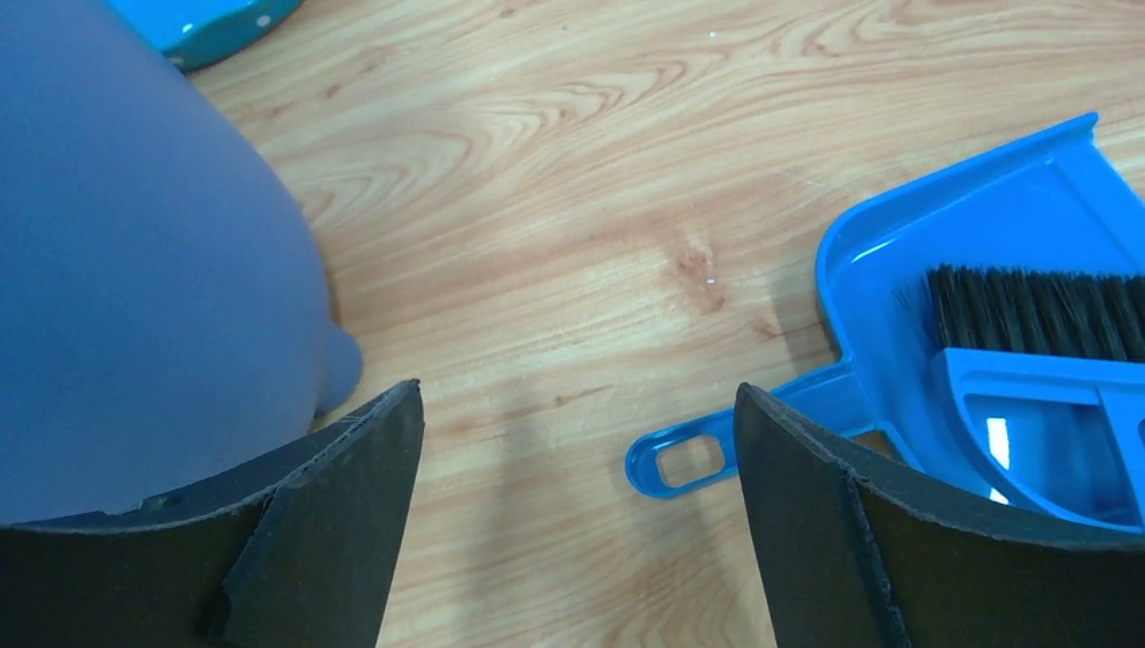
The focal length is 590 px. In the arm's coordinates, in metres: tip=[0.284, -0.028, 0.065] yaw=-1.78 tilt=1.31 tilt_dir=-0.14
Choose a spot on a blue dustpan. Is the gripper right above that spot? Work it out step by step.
Blue dustpan: at (1016, 424)
Going straight down, the gripper lands at: (616, 444)
Error right in the picture ≈ 0.119 m
Error up in the picture ≈ 0.000 m
Picture right, in the arm's axes = (cos(yaw), sin(yaw)) = (cos(-1.78), sin(-1.78)) = (-0.208, -0.978)
Picture up, in the arm's axes = (-sin(yaw), cos(yaw)) = (0.978, -0.208)
Move = error right × picture right + error up × picture up = 0.119 × (-0.208, -0.978) + 0.000 × (0.978, -0.208) = (-0.025, -0.116) m
New position = tip + move = (0.284, -0.028) + (-0.025, -0.116) = (0.259, -0.144) m
Distance to move = √((-0.025)² + (-0.116)²) = 0.119 m
Lined up (within 0.02 m)? 0.119 ≥ 0.02, so no
